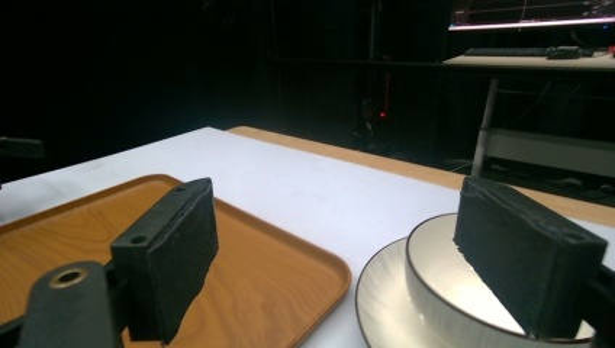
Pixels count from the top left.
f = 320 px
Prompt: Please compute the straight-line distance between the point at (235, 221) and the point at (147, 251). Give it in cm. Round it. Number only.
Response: 33

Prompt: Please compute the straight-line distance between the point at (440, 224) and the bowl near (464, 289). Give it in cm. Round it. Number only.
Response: 7

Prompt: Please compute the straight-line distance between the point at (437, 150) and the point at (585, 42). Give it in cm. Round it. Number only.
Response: 77

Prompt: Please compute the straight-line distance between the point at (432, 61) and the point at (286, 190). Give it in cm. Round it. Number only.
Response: 140

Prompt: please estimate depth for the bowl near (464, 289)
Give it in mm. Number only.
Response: 263

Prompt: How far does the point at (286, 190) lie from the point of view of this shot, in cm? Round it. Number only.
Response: 46

